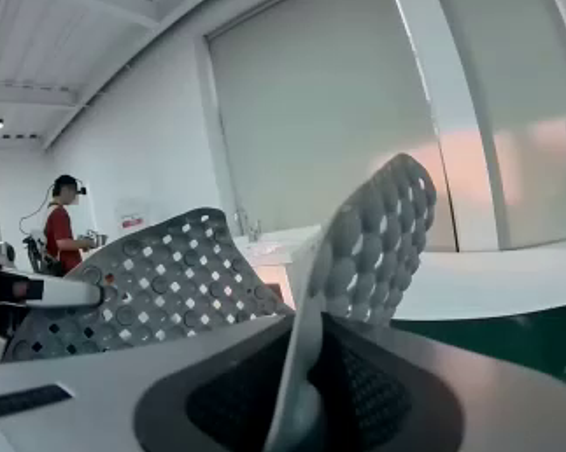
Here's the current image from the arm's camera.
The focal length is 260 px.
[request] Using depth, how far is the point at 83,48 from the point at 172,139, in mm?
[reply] 1437 mm
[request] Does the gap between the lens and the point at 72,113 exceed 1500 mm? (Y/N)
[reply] Y
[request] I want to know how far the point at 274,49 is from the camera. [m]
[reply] 1.683 m
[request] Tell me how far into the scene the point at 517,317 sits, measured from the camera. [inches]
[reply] 26.0 in
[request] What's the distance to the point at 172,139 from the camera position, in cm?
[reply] 214.4 cm
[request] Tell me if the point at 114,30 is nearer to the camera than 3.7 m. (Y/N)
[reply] Y
